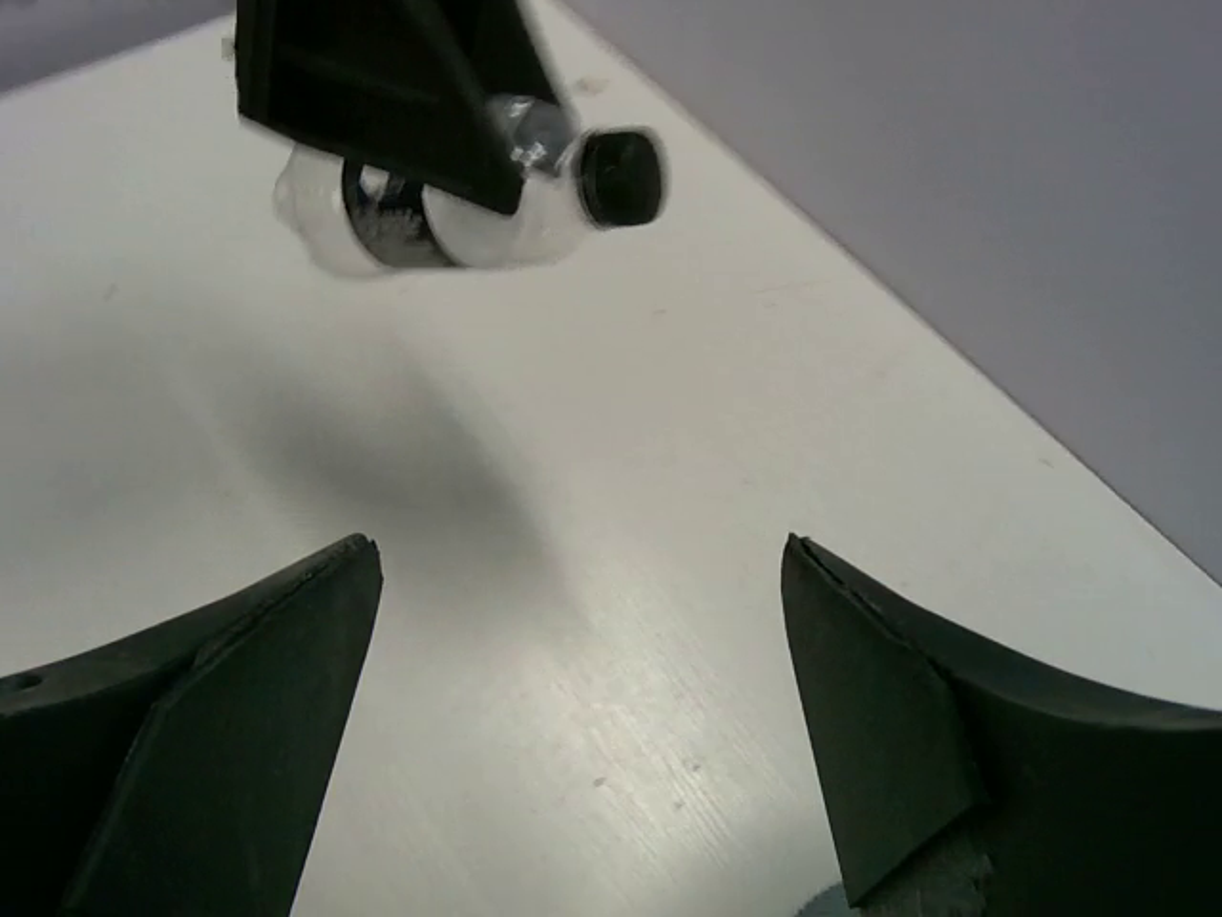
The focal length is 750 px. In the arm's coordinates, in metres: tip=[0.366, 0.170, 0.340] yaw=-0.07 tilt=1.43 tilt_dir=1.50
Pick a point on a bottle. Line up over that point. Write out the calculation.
Bottle: pixel (440, 201)
Going straight down, the gripper lands at: (567, 787)
Offset right in the picture ~ -0.051 m
Offset up in the picture ~ 0.147 m
Picture right, in the arm's axes = (cos(yaw), sin(yaw)) = (cos(-0.07), sin(-0.07)) = (0.998, -0.070)
Picture up, in the arm's axes = (-sin(yaw), cos(yaw)) = (0.070, 0.998)
Move = offset right * picture right + offset up * picture up = -0.051 * (0.998, -0.070) + 0.147 * (0.070, 0.998) = (-0.041, 0.150) m
Goal = tip + move = (0.366, 0.170) + (-0.041, 0.150) = (0.325, 0.320) m
Distance to move = sqrt((-0.041)**2 + 0.150**2) = 0.156 m
Lined up before moving (within 0.02 m)? 0.156 >= 0.02, so no
